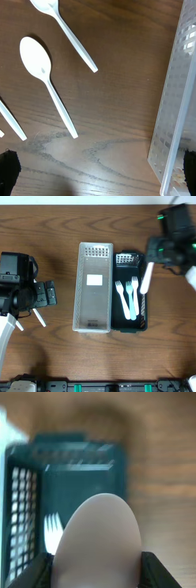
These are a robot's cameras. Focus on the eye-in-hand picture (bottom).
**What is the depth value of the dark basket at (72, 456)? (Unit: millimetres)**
286 millimetres from the camera.

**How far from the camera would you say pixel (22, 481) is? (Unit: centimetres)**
About 29.1 centimetres.

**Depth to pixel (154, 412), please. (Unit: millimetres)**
Somewhere near 324 millimetres.

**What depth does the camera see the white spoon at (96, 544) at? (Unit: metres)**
The white spoon at (96, 544) sits about 0.096 metres away.

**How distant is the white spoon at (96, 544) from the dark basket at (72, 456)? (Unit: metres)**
My estimate is 0.201 metres.

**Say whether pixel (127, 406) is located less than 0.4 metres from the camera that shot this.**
yes

